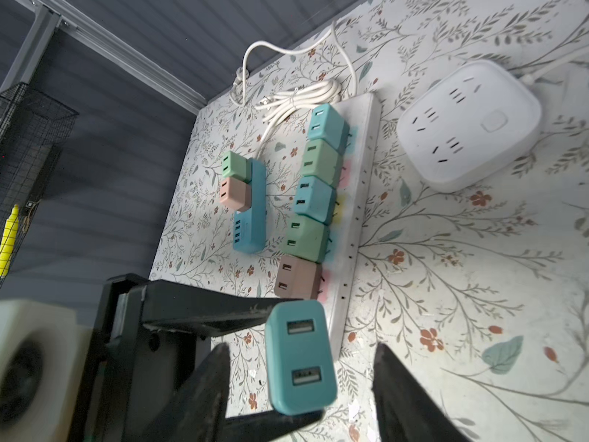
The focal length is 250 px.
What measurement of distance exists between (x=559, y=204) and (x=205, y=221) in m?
0.57

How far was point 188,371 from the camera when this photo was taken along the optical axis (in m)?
0.15

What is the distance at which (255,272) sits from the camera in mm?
410

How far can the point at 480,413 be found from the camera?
0.610 feet

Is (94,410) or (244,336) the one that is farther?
(244,336)

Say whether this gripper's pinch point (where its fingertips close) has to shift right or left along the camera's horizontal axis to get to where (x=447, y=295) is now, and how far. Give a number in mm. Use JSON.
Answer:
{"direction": "right", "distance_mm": 135}

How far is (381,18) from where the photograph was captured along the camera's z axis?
0.36 metres

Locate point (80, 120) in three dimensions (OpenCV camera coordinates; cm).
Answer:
(-54.7, -24.0, 64.3)

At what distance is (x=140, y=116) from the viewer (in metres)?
0.74

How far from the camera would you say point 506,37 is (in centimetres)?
23.8

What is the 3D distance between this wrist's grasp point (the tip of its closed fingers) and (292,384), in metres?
0.01

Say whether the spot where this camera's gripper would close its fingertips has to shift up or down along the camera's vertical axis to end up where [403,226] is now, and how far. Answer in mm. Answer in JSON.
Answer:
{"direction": "up", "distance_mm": 43}

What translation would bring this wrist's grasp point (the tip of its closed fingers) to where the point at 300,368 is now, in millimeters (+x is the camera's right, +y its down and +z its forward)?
(1, 9, 9)

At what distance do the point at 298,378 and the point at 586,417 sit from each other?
19.5 centimetres

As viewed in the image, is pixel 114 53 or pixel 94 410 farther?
pixel 114 53

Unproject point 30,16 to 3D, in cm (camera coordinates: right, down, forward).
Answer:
(-61.0, -44.5, 57.8)

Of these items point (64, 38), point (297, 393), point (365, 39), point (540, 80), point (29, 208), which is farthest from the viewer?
point (64, 38)

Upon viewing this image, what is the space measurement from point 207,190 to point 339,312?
46.9 cm

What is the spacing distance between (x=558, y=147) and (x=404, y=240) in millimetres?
139

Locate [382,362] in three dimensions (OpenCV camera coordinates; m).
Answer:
(0.029, 0.043, 0.080)

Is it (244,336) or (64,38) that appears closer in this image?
(244,336)

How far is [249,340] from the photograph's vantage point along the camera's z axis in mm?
377

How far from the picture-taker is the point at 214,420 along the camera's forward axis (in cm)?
7.9

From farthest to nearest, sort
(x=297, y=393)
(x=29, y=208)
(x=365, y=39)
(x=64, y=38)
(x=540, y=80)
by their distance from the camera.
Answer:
(x=64, y=38)
(x=29, y=208)
(x=365, y=39)
(x=540, y=80)
(x=297, y=393)

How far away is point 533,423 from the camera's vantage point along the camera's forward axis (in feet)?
0.55

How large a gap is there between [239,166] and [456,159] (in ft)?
1.02

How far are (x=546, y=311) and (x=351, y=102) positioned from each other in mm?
273
